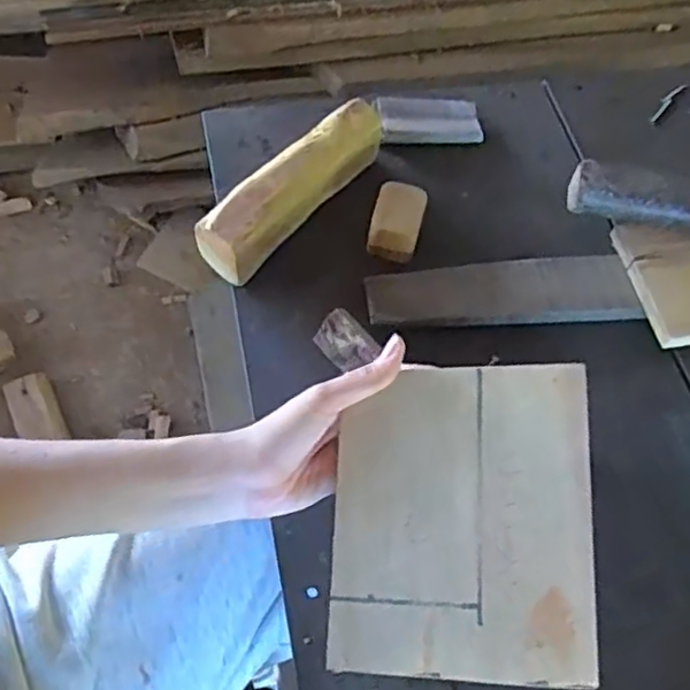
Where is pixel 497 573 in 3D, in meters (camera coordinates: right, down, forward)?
(0.084, 0.126, 0.387)

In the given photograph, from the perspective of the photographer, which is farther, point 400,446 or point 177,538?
point 177,538

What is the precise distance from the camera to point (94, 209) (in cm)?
143.3

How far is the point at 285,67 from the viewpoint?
1389mm

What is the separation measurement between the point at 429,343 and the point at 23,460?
27.7 centimetres

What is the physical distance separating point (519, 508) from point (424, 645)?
0.300 feet

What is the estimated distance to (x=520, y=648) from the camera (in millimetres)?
374

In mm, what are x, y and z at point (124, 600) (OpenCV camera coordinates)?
(-135, 156, 428)

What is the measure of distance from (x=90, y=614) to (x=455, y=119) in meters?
0.485

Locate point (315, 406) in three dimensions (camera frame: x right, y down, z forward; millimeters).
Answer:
(-17, 35, 402)

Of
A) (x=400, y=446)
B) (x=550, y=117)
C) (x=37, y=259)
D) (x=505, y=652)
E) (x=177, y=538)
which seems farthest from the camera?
(x=37, y=259)

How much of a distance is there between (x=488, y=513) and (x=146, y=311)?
109.7cm

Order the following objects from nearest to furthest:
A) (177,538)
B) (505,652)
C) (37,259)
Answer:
(505,652) → (177,538) → (37,259)

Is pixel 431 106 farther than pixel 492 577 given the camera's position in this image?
Yes

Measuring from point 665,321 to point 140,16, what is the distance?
1.163 m

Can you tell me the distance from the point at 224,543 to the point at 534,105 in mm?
458

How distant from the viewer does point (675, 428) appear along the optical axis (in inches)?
20.01

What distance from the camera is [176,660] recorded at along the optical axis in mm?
441

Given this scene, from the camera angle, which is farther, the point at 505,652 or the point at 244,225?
the point at 244,225

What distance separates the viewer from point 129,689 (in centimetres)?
42.4

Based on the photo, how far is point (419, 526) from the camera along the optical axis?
400mm

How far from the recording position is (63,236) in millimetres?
1442

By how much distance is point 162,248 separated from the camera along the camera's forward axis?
4.677ft
